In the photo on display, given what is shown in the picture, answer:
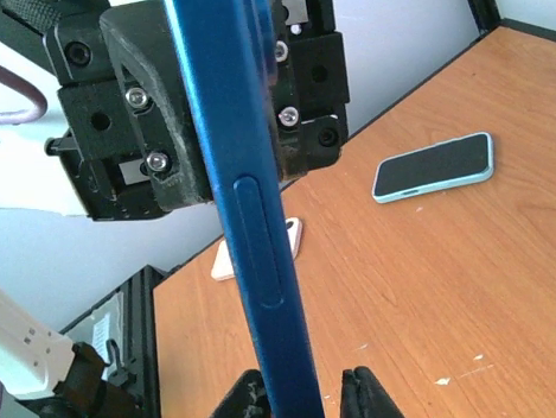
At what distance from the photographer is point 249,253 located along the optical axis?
6.9 cm

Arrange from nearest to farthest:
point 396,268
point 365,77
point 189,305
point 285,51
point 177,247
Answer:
point 285,51 < point 396,268 < point 189,305 < point 365,77 < point 177,247

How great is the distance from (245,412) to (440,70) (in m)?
0.750

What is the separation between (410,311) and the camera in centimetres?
47.2

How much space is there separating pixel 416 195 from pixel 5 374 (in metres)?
0.497

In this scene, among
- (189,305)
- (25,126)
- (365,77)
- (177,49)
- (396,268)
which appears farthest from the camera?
(365,77)

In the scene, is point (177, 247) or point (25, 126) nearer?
point (25, 126)

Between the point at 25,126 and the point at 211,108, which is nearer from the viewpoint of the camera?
the point at 211,108

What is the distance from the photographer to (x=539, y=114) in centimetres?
54.3

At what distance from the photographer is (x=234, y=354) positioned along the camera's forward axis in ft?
1.914

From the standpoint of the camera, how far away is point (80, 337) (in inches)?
32.41

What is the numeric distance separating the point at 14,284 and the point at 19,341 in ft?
1.313

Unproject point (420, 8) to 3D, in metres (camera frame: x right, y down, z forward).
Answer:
(0.232, -0.325, 0.753)

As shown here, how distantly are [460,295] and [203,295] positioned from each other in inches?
15.41

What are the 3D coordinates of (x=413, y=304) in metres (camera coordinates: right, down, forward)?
(0.142, 0.100, 0.476)

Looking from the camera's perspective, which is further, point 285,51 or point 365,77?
point 365,77

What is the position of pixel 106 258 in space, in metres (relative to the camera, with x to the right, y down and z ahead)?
(-0.303, 0.088, 0.832)

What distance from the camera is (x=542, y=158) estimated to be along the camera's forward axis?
49.9 cm

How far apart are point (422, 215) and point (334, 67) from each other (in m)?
0.399

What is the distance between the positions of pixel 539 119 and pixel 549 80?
0.071 metres

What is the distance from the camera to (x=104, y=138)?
0.179m

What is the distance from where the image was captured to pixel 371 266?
21.44 inches

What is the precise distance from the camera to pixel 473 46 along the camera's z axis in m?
0.719
